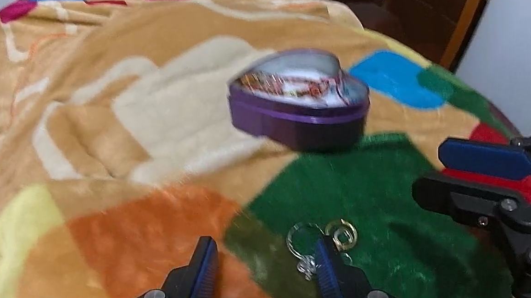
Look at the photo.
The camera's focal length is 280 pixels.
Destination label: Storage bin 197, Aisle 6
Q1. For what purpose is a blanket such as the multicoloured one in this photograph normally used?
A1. A blanket is normally used to keep a person warm, particularly in bed.

Q2. Say how far the purple heart-shaped tin seen at (x=300, y=109) is from the patchwork blanket seen at (x=92, y=106). Round it.
A2. 18 centimetres

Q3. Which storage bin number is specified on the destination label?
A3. Storage bin 197

Q4. How far into the scene is the patchwork blanket seen at (x=92, y=106), counting from the camera? Round it.
A4. 21 centimetres

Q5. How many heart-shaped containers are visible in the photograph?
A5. There is one heart-shaped container visible.

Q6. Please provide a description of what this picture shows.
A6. The picture shows an open purple heart-shaped box with items inside and some small, shiny ring-like pieces resting on a multicoloured blanket, with parts of dark mechanical grippers at the edges.

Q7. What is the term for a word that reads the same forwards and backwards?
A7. A palindrome

Q8. In this image, is the purple heart-shaped tin seen at (x=300, y=109) narrower than 6 centimetres? Write 1 for yes and 0 for no.
A8. 0

